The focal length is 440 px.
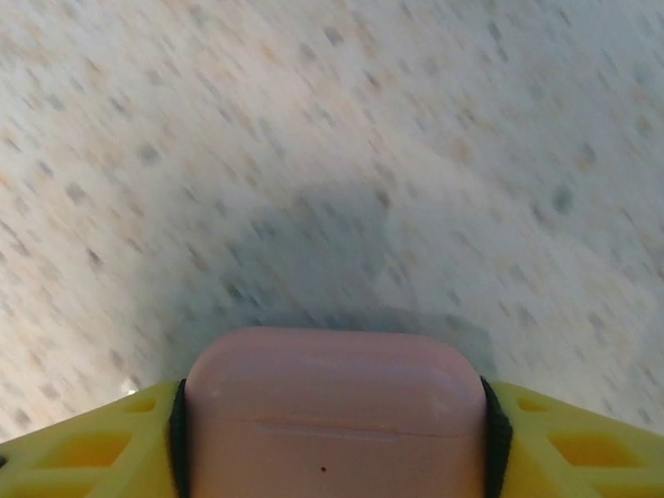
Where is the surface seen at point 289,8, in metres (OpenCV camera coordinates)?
(-0.010, -0.054, 0.098)

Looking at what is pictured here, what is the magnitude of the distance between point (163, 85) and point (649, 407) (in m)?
0.136

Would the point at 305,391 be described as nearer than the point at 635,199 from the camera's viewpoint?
Yes

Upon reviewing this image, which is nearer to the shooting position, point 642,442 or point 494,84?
point 642,442

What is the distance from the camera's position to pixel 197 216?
9.9 centimetres

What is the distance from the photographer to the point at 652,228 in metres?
0.102

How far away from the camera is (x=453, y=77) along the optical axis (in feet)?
0.326

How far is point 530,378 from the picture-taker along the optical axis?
103mm

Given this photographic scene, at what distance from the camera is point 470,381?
81mm

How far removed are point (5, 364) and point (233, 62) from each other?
8.6cm

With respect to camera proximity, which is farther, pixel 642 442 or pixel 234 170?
pixel 234 170

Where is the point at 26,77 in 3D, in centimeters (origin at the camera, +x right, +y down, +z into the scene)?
(-6.8, -3.8, 9.7)

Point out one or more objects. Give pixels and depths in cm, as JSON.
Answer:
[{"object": "salmon-pink charging case", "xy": [333, 422], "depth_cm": 7.7}]

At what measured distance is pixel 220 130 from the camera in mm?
98

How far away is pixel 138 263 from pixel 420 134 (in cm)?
7.0

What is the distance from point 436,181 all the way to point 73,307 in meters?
0.088

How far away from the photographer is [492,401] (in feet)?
0.262

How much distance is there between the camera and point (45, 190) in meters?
0.098
